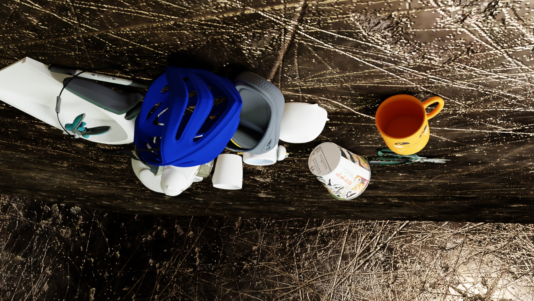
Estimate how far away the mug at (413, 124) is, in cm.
64.7
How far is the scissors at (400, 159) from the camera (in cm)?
99.3
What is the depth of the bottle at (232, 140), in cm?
80.3
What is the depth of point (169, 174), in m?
0.985
